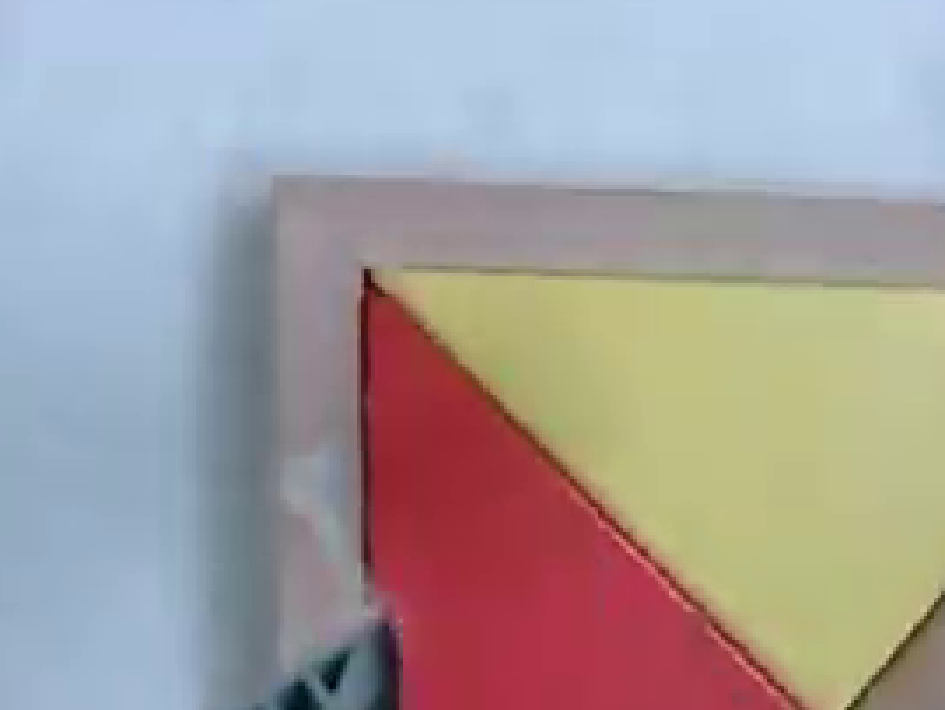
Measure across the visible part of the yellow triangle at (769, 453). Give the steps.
Real span ≈ 4.0 cm
Endpoints: (761, 660), (777, 286)
Apparent span = √((777 - 761)² + (660 - 286)²) = 374 px
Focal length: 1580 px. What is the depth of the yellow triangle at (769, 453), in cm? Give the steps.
Depth = focal length · real span / apparent span = 1580 · 4.0 / 374 = 16.9 cm
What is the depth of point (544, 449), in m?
0.162
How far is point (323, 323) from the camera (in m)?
0.160
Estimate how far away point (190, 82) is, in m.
0.170
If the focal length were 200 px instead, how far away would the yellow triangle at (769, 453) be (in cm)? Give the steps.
Depth = focal length · real span / apparent span = 200 · 4.0 / 374 = 2.1 cm
